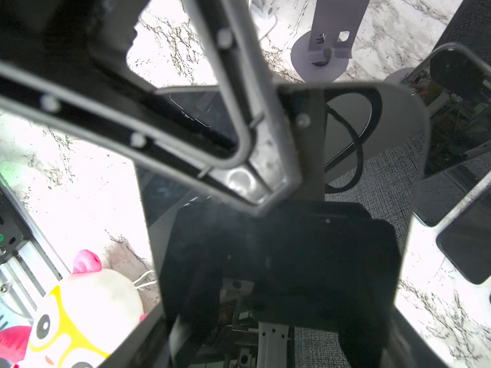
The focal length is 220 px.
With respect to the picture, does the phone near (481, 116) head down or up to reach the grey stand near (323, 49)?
up

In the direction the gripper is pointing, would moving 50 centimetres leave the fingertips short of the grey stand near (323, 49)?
no

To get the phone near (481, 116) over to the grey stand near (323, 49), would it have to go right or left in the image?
left

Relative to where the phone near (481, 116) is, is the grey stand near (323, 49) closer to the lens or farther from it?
farther

